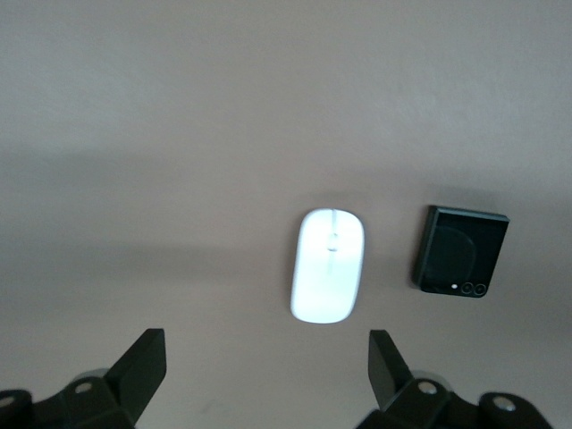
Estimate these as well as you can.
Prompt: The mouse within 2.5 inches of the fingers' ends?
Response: Nope

